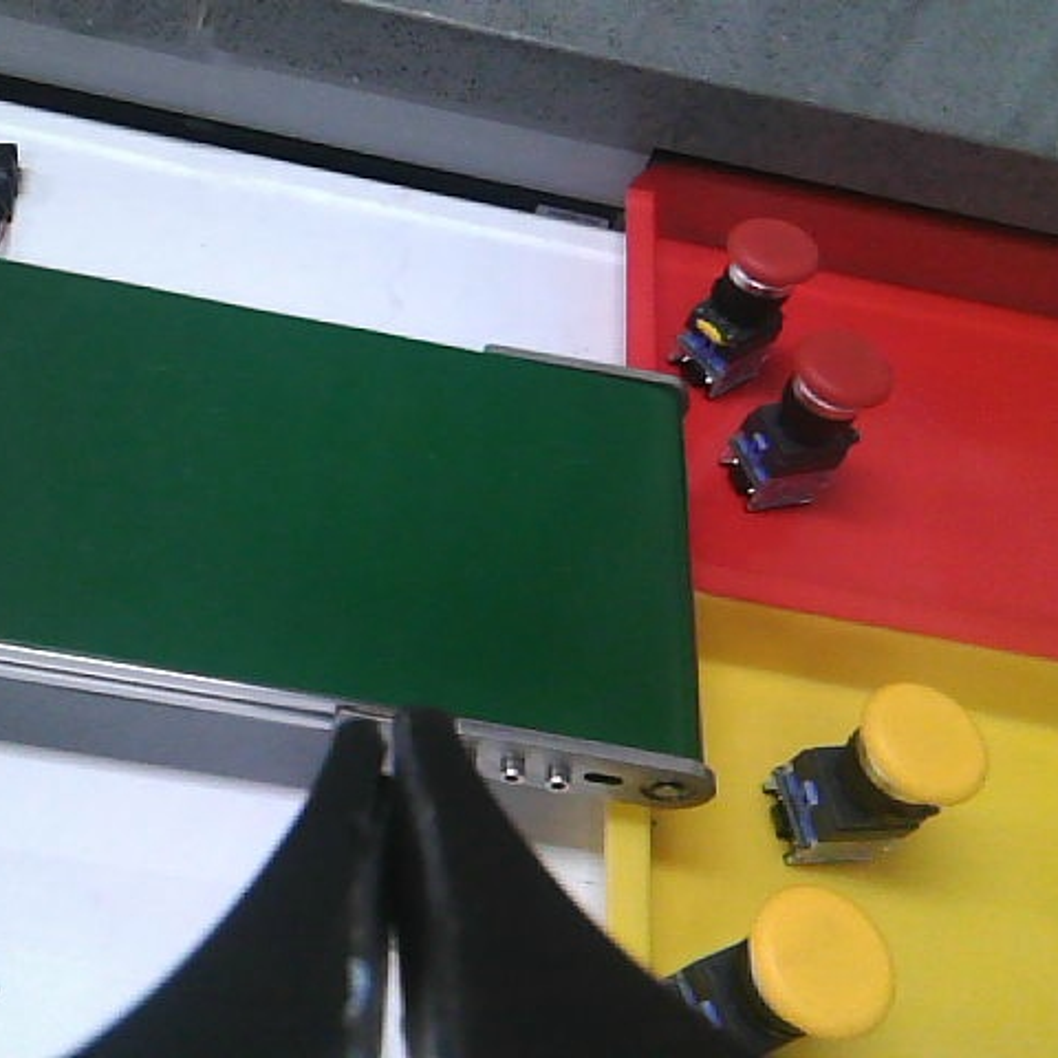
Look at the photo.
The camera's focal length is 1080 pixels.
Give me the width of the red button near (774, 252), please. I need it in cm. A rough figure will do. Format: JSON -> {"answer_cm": 4}
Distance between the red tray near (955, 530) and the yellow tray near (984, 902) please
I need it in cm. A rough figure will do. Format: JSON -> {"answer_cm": 16}
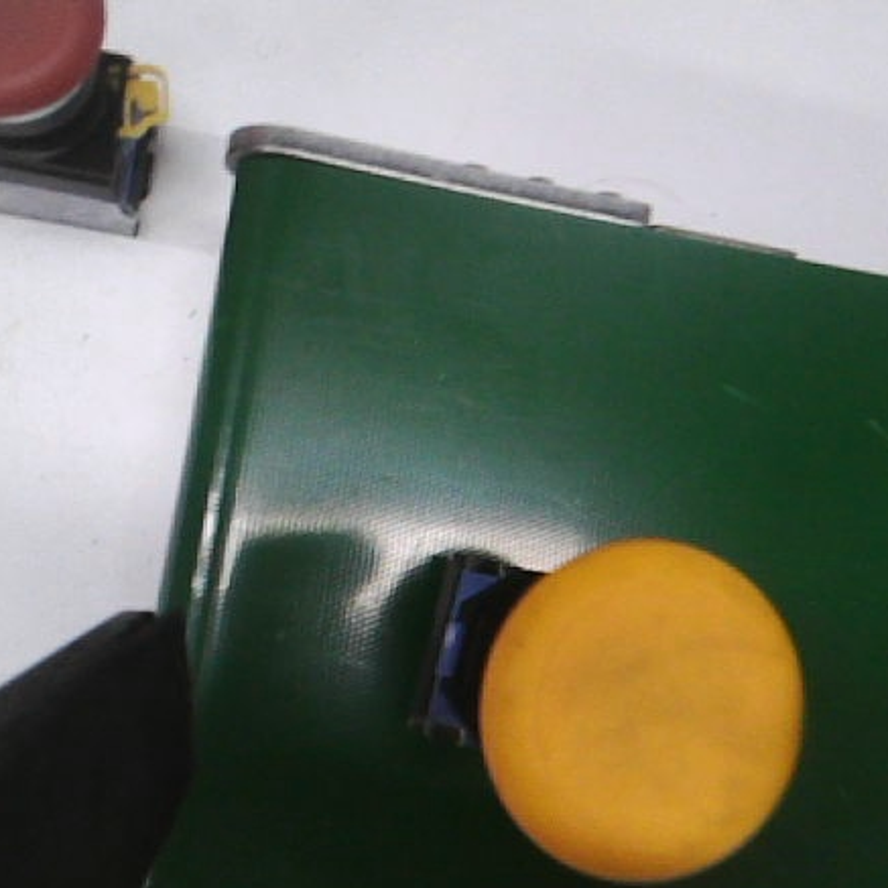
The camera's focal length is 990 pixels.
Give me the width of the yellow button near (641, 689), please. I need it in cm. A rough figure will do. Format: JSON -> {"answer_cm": 4}
